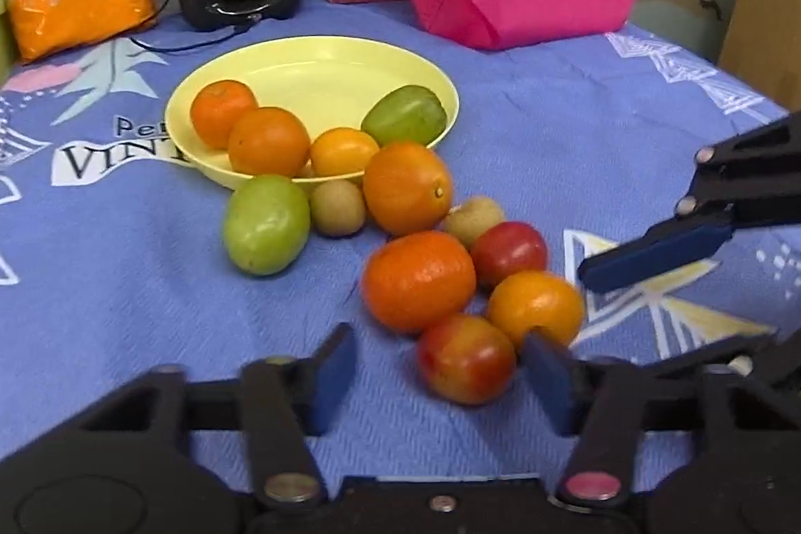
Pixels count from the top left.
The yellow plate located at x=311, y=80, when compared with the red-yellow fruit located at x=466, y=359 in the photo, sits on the left.
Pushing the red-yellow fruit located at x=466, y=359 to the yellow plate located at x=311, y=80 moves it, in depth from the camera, farther
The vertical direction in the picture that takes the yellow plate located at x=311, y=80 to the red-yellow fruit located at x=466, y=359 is down.
